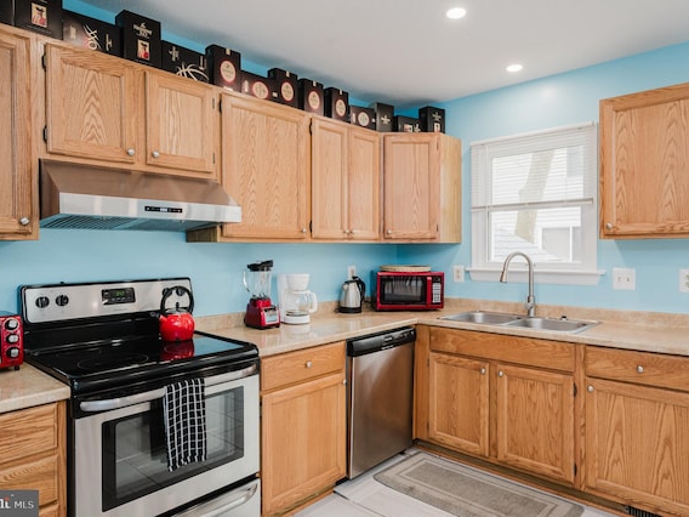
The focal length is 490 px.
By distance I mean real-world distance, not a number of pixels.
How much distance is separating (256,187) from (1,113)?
1.16 m

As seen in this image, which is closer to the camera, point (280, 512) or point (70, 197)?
point (70, 197)

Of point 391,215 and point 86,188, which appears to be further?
point 391,215

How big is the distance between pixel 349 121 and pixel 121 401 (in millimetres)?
2266

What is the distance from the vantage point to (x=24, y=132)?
1844 millimetres

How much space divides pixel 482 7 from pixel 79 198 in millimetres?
1966

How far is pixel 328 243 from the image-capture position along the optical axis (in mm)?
3238

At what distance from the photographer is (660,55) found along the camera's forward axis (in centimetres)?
278

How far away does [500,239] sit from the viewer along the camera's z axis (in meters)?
3.50

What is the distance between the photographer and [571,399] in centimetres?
254

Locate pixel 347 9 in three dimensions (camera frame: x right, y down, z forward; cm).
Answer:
(1, -120, 233)

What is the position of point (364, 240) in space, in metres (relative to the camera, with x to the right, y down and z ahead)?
(0.14, -0.12, 3.30)

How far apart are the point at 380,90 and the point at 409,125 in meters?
0.33

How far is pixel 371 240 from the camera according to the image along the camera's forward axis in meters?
3.36

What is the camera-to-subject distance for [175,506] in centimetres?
189

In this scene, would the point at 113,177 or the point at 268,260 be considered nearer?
the point at 113,177

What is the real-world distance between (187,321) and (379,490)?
55.6 inches

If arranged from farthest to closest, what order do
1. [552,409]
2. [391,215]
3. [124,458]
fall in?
[391,215]
[552,409]
[124,458]

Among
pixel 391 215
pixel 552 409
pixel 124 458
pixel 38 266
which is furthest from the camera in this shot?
pixel 391 215

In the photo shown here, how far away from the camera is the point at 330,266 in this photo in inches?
138

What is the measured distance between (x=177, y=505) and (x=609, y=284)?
2645 mm

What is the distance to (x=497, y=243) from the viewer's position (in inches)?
139

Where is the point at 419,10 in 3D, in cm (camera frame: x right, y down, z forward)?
(36, -119, 232)
